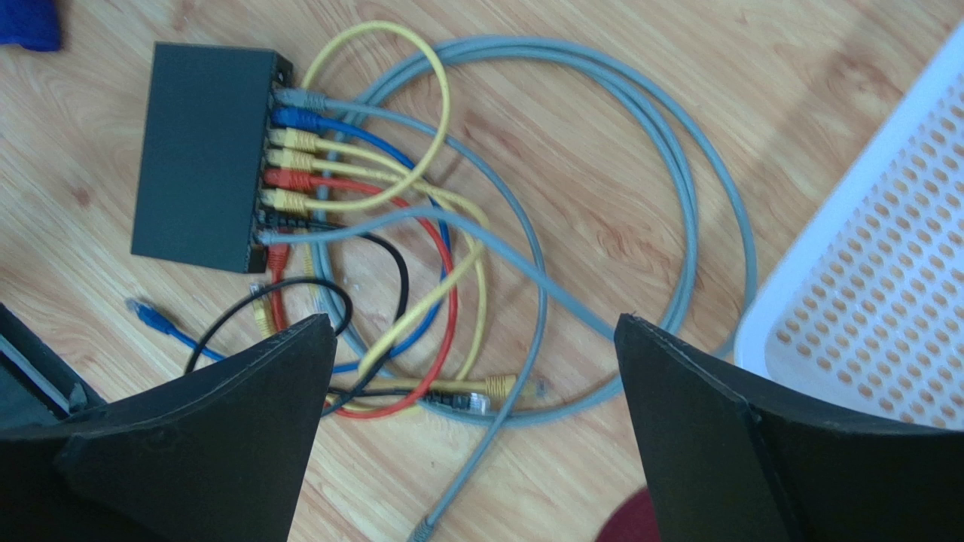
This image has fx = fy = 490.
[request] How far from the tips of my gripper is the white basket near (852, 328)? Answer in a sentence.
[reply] The white basket sits 0.312 m from the gripper's fingertips.
